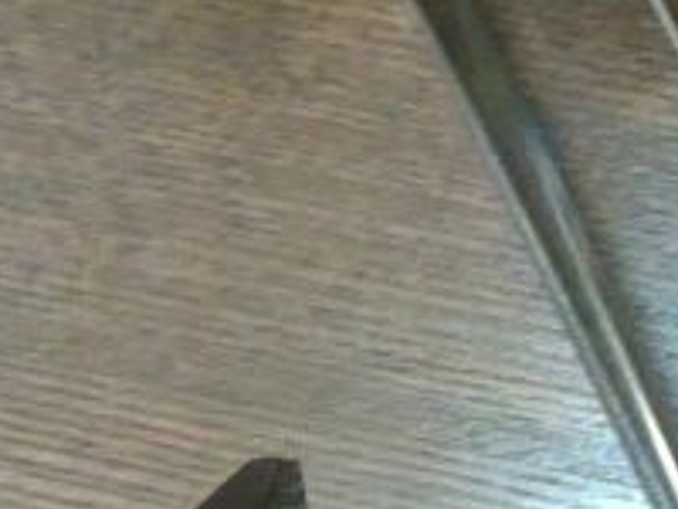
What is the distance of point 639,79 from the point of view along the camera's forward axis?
129 mm

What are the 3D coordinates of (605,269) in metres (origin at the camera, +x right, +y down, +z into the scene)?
(0.034, 0.002, 0.138)

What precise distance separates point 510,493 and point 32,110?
3.16 inches

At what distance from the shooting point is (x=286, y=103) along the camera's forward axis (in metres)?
0.14

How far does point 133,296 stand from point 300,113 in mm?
34

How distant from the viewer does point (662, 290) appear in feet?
0.45

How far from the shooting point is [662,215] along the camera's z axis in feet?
0.44

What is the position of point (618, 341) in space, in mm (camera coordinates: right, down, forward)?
(36, 11, 141)

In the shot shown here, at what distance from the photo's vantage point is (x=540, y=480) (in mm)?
151

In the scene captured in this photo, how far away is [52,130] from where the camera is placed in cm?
14.6

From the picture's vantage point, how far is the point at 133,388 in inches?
6.21

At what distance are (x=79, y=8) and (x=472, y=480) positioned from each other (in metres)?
0.08

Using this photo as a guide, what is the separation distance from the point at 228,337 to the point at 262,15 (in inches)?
1.72

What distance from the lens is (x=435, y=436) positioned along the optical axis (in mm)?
152

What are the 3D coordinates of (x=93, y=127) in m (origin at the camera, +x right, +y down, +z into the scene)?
(-0.030, -0.016, 0.145)

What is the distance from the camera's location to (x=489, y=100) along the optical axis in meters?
0.13

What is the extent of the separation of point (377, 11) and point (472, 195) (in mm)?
26
